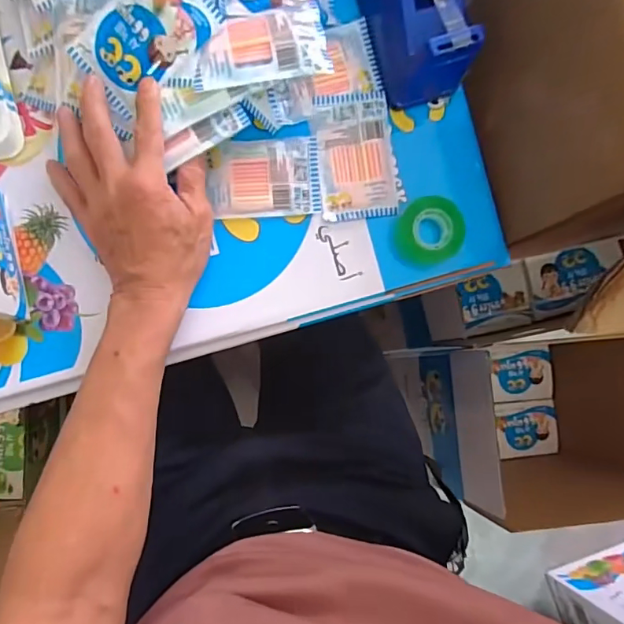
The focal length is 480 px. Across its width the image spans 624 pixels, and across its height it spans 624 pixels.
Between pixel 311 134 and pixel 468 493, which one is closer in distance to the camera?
pixel 311 134

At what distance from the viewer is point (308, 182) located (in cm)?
43.0

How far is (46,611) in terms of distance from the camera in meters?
0.25

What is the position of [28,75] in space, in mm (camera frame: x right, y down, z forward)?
(-238, -193, 399)

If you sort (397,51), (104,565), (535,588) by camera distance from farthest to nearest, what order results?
(535,588), (397,51), (104,565)

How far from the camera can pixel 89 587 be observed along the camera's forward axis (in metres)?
0.27

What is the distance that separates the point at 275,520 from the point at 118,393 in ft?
0.57

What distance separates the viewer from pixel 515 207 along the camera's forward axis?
45.8 centimetres

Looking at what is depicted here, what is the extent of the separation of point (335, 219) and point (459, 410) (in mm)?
372

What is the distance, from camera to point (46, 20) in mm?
383

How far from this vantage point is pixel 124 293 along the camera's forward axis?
0.35 metres

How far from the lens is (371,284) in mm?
432

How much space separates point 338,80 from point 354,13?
0.06m

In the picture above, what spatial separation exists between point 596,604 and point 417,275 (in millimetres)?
908

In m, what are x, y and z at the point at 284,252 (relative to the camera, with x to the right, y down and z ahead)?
(-0.028, -0.048, 0.425)

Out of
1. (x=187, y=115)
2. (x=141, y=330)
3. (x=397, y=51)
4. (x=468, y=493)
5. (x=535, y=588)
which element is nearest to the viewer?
(x=141, y=330)

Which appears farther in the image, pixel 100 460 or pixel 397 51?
pixel 397 51

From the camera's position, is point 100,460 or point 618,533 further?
point 618,533

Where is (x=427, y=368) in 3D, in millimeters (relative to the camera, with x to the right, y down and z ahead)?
(174, 95, 776)

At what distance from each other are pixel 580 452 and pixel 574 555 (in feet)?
1.28

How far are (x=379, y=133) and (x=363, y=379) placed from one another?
0.24 metres

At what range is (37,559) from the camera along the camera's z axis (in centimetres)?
25.9

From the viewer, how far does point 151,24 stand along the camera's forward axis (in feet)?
1.21
